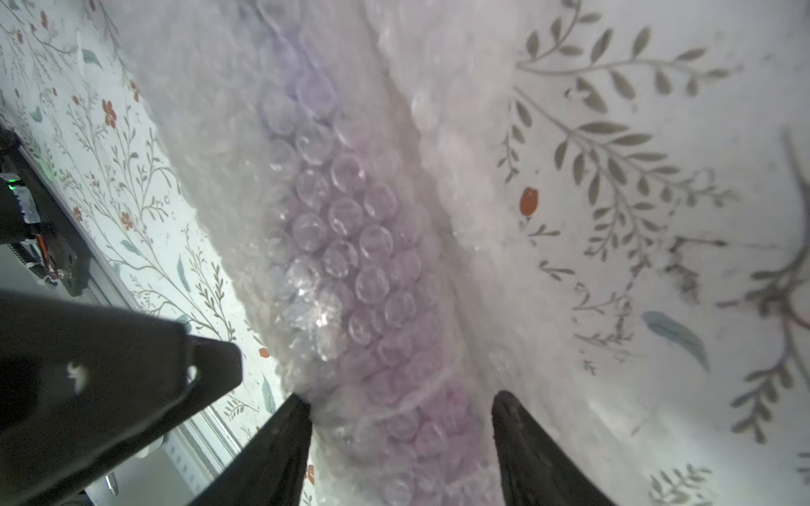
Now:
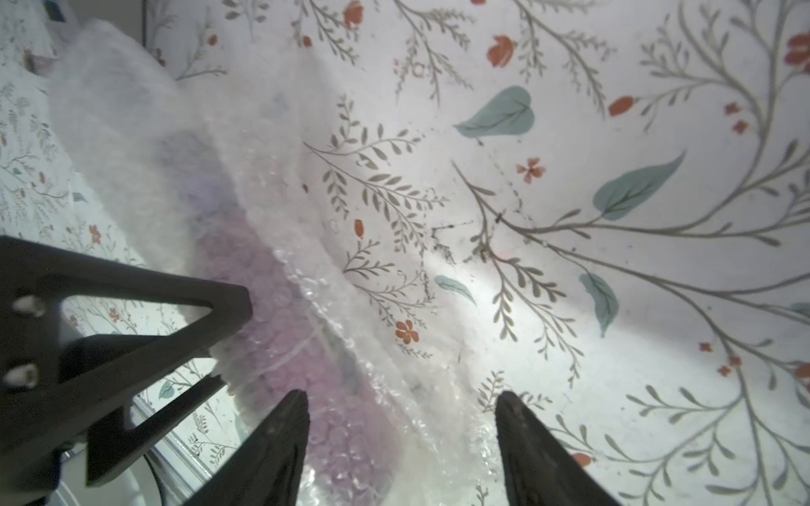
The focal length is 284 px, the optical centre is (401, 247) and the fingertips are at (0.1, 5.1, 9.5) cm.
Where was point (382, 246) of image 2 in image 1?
[564, 239]
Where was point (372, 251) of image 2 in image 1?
[540, 242]
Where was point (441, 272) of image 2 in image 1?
[662, 308]
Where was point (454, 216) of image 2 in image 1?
[738, 228]
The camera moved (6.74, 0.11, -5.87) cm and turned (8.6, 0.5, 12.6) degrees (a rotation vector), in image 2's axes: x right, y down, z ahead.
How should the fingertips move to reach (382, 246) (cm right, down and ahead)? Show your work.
In image 1: (564, 239)
Lens distortion: small
With the camera's turn undone = (564, 239) rotated by (-8.6, -0.5, -12.6) degrees = (559, 246)
Parallax in x = 559 - 382 = 177 px
Pixels from centre = 559 - 401 = 158 px
Depth = (focal length * move right - pixels from centre * move ahead) / parallax = (284 * 6.74 - 158 * (-5.87)) / 177 = (1914.16 - (-927.46)) / 177 = 2841.62 / 177 = 16.1 cm
Right of the camera = (x - centre x) * depth / focal length = (382 - 401) * 16.1 / 284 = -1.1 cm
Down from the camera = (y - centre y) * depth / focal length = (246 - 247) * 16.1 / 284 = -0.1 cm
From the fingertips = (right, down, depth) - fingertips = (-1.1, -0.1, 16.1) - (0.1, 5.1, 9.5) = (-1.2, -5.2, 6.6) cm
If I closed now, would that point be between the fingertips? no
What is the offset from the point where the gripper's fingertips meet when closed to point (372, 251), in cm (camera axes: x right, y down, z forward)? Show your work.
In image 1: (540, 242)
Lens distortion: small
With the camera's turn undone = (540, 242) rotated by (-8.6, -0.5, -12.6) degrees = (537, 254)
Parallax in x = 537 - 372 = 165 px
Pixels from centre = 537 - 401 = 136 px
Depth = (focal length * move right - pixels from centre * move ahead) / parallax = (284 * 6.74 - 136 * (-5.87)) / 165 = (1914.16 - (-798.32)) / 165 = 2712.48 / 165 = 16.4 cm
Right of the camera = (x - centre x) * depth / focal length = (372 - 401) * 16.4 / 284 = -1.7 cm
Down from the camera = (y - centre y) * depth / focal length = (251 - 247) * 16.4 / 284 = 0.2 cm
From the fingertips = (right, down, depth) - fingertips = (-1.7, 0.2, 16.4) - (0.1, 5.1, 9.5) = (-1.8, -4.9, 6.9) cm
If I closed now, would that point be between the fingertips? no
